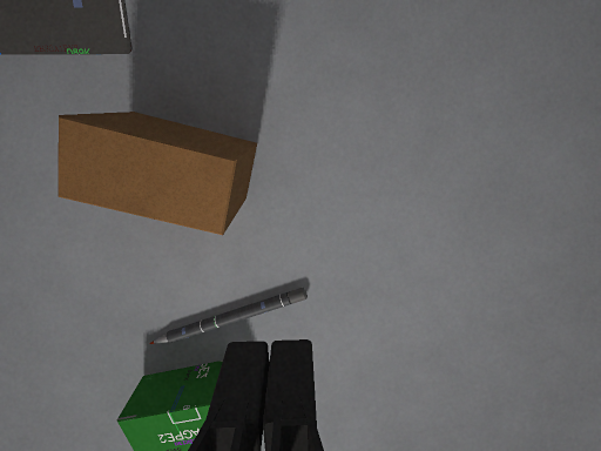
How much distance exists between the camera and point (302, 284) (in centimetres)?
22.9

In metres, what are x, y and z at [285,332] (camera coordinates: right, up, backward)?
(-0.010, -0.076, -0.242)

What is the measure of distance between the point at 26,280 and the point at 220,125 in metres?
0.172

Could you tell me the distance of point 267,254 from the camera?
0.221 meters

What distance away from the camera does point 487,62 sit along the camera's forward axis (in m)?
0.182

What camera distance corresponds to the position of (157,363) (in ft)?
0.829

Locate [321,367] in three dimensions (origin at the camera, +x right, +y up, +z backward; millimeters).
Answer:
(15, -104, -251)

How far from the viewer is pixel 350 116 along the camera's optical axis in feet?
0.630

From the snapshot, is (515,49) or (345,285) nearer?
(515,49)

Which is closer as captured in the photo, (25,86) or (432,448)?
(25,86)

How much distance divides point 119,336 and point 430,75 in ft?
0.867

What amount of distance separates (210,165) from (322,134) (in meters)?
0.080

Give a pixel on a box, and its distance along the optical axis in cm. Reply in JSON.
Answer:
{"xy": [154, 168], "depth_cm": 13.9}

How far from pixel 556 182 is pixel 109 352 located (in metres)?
0.319

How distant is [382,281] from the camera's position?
0.744 feet

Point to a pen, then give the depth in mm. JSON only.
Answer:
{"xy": [233, 316], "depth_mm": 229}

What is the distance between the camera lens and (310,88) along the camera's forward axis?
18.8 cm

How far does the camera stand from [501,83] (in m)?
0.185

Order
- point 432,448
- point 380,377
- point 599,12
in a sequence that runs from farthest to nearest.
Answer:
point 432,448 → point 380,377 → point 599,12
